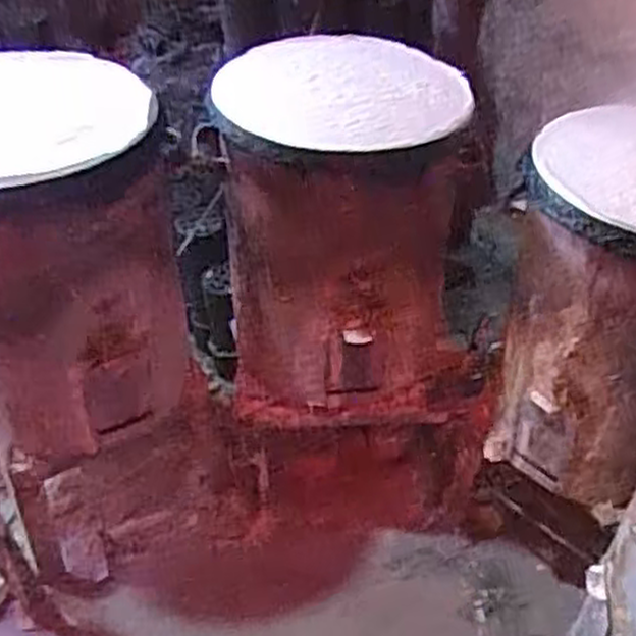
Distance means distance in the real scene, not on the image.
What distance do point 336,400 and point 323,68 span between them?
21.09 inches

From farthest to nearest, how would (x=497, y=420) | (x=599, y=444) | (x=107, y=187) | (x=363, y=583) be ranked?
1. (x=363, y=583)
2. (x=497, y=420)
3. (x=599, y=444)
4. (x=107, y=187)

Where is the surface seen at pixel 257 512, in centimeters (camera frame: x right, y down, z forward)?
(-11.5, 37.4, 158.3)

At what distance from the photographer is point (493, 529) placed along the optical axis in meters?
1.522

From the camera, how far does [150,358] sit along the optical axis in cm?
124.6

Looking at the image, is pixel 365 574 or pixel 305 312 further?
pixel 365 574

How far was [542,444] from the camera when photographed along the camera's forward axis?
1227 millimetres

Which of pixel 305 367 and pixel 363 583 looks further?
pixel 363 583

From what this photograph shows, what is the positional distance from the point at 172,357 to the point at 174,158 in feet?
1.024

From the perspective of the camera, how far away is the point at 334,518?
1.575m

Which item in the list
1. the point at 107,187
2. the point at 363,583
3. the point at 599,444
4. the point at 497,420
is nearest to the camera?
the point at 107,187

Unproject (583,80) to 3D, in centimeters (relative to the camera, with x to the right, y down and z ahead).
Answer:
(57.8, -51.8, 173.0)

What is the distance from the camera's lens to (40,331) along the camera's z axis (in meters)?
1.163

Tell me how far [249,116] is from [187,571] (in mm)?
844

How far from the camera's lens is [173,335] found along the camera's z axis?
48.44 inches

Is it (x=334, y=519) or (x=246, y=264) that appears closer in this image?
(x=246, y=264)

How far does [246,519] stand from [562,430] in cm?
66.8

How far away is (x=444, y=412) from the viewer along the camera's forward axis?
1398mm

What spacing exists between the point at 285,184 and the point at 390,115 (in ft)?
0.608

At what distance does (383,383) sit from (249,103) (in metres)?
0.493

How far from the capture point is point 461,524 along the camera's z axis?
5.089ft

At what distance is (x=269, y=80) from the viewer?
3.922 ft

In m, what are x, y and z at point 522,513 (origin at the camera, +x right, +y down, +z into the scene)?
(0.381, 0.364, 1.499)
